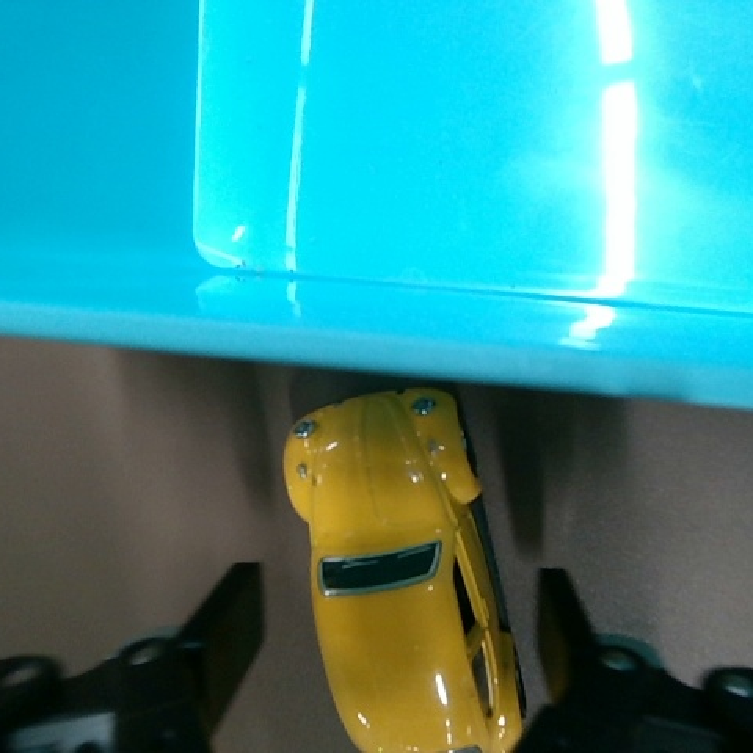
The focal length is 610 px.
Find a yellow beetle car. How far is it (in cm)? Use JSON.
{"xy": [381, 482], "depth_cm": 15.0}
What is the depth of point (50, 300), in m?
0.093
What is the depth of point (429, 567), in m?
0.143
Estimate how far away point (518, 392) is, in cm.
16.4
